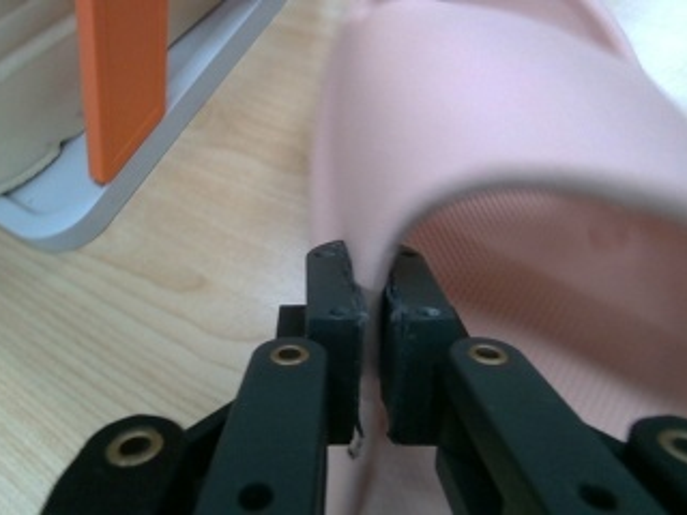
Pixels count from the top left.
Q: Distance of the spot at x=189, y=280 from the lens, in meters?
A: 0.164 m
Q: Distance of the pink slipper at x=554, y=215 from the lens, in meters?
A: 0.151 m
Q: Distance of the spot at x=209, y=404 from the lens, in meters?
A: 0.147 m
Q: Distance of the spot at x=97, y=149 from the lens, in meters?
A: 0.158 m
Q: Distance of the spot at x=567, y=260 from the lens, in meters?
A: 0.146 m
